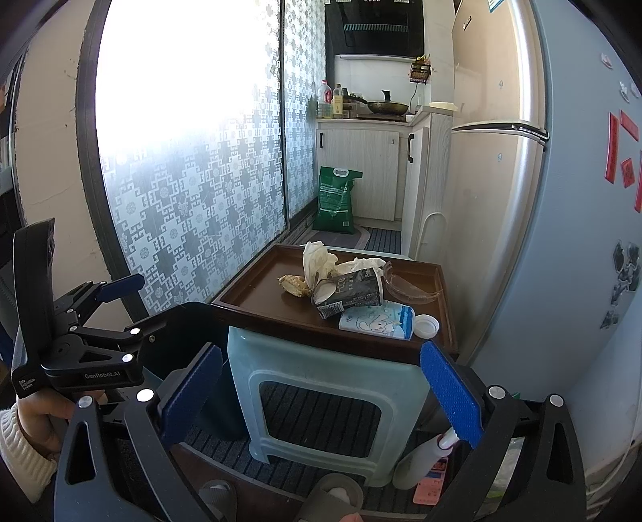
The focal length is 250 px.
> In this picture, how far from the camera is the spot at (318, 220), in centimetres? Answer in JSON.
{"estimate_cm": 157.2}
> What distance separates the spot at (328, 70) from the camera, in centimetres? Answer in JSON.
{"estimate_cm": 147.6}
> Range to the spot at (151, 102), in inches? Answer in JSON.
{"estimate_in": 14.9}
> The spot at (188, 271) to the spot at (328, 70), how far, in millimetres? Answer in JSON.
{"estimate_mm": 1851}
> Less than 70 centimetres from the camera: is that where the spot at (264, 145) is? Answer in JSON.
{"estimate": false}
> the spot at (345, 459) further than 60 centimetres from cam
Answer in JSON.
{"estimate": false}
